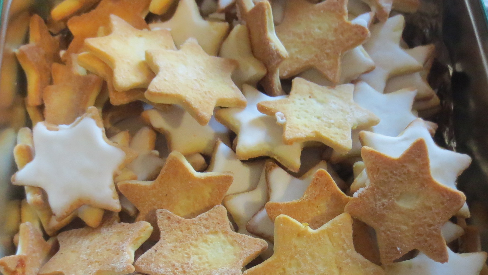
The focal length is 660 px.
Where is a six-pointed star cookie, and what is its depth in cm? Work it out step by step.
Position in the image: (315, 272)
Edges: (244, 273), (383, 272)
Span in the image = sqrt((383 - 244)**2 + (273 - 272)**2) = 139 px
Physical span ~ 5.0 cm
Distance from the camera = focal length * physical span / span in the image = 660 * 5.0 / 139 = 23.7 cm
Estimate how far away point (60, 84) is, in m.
0.277
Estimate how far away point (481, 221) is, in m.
0.259
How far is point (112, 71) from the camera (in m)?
0.261
